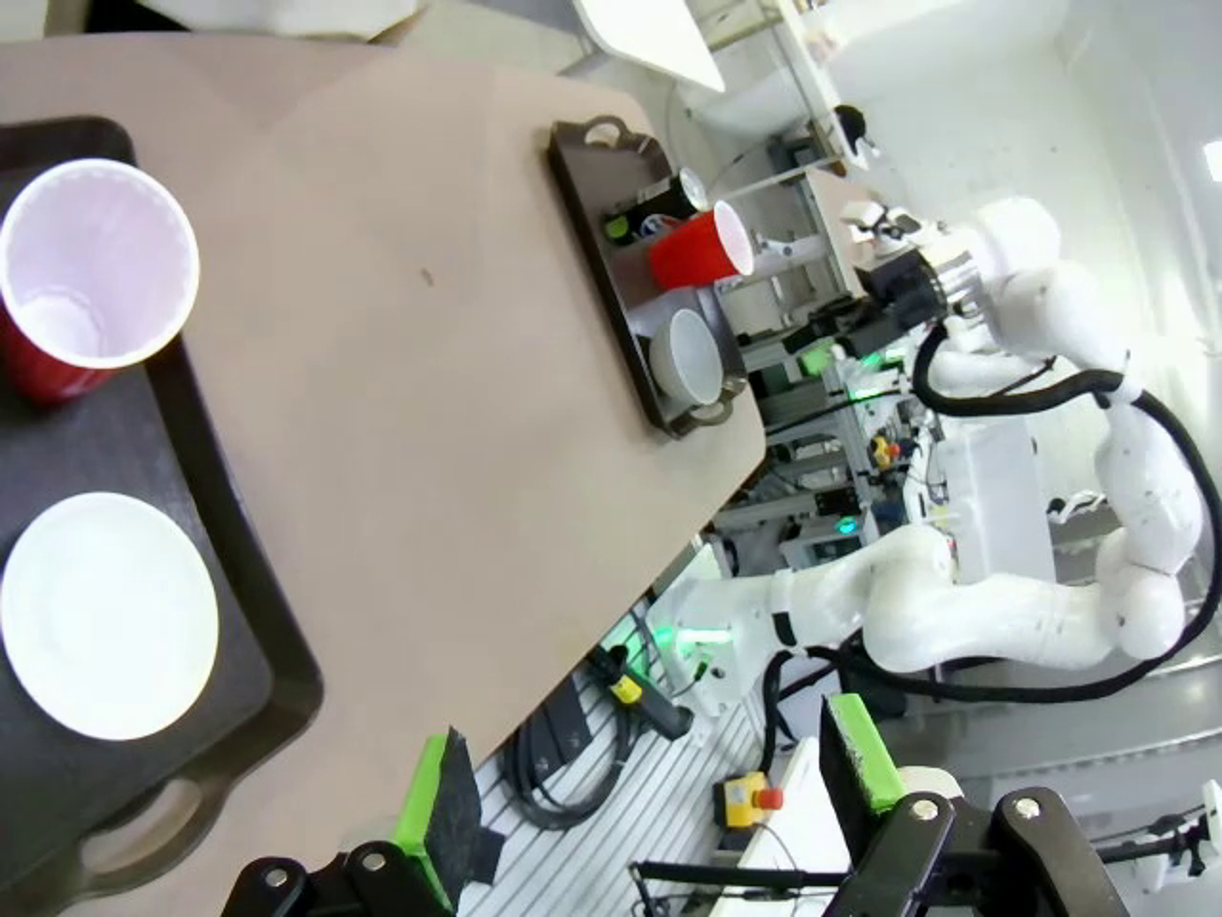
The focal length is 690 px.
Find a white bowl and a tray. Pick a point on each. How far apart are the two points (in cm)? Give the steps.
White bowl: at (684, 358), depth ≈ 86.1 cm
Tray: at (600, 161), depth ≈ 79.9 cm
Offset across the image ≈ 26.3 cm
Depth offset = 86.1 - 79.9 = 6.2 cm
Distance = √(offset across the image² + depth offset²) = √(26.3² + 6.2²) = 27.0 cm
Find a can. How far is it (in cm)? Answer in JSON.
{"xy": [673, 199], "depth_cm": 76.3}
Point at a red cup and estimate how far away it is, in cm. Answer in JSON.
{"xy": [707, 249], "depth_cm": 80.2}
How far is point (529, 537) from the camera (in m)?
0.674
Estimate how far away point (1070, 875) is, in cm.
6.4
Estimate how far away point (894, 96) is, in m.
3.298
